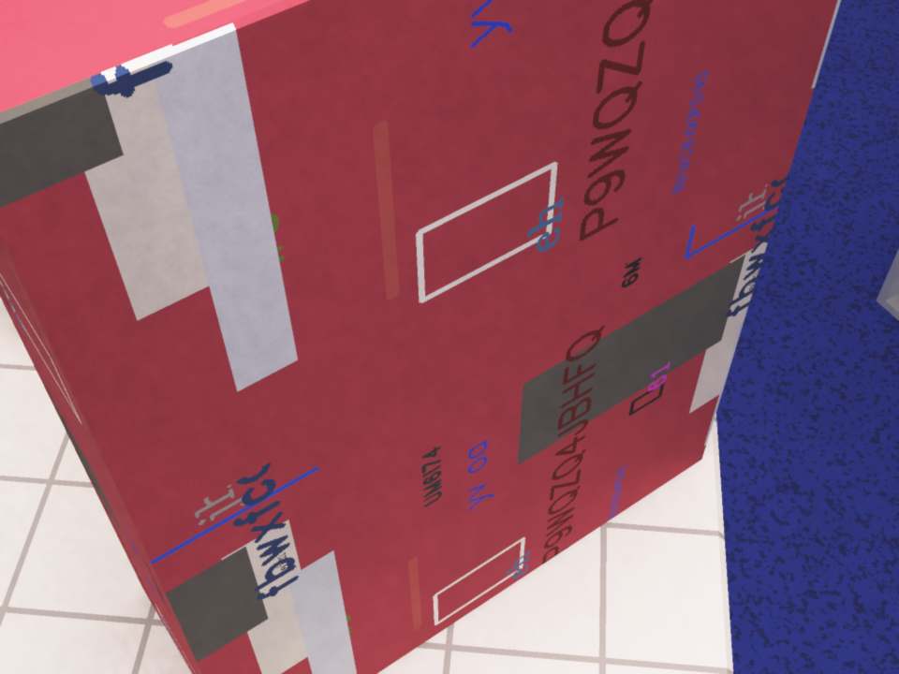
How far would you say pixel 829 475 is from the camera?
141.5cm

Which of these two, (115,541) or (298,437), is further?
(115,541)

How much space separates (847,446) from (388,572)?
51.12 inches

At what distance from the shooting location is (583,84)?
0.181m

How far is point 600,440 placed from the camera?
27.9cm

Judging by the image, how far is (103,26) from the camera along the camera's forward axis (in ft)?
0.437

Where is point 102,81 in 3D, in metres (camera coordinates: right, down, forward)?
(-0.039, -0.029, 0.128)

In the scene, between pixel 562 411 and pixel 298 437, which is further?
pixel 562 411

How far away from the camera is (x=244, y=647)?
0.239m

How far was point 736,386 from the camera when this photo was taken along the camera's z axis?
59.18 inches

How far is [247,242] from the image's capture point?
15.9 centimetres

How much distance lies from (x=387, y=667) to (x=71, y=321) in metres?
0.174

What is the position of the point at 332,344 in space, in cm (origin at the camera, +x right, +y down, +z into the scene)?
(-1.9, 0.1, 18.7)

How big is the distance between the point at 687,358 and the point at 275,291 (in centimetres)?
13.8

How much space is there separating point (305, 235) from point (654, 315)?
10.9 centimetres

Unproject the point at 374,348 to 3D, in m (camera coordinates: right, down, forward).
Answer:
(-0.013, 0.002, 0.195)

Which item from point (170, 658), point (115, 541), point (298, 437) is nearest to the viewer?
point (298, 437)

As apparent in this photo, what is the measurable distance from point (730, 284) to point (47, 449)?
0.206 m

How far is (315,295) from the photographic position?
0.176 meters

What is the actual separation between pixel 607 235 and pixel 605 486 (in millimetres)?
104

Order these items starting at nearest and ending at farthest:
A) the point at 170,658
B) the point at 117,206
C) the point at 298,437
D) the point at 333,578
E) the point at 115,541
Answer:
the point at 117,206
the point at 298,437
the point at 333,578
the point at 170,658
the point at 115,541

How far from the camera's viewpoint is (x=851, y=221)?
1693 millimetres
